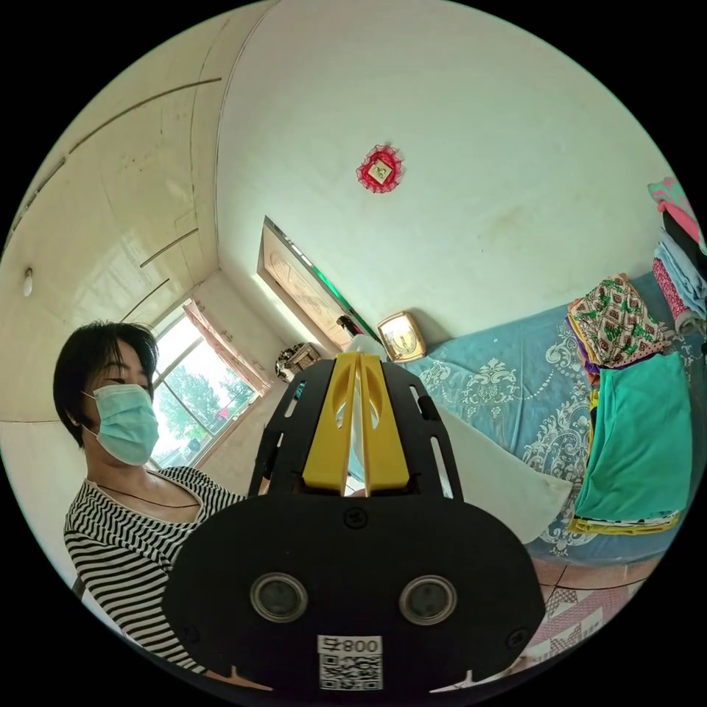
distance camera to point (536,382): 645 mm
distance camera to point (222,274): 3426 mm
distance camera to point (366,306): 1832 mm
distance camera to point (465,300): 1163 mm
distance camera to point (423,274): 1239 mm
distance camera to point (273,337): 3671 mm
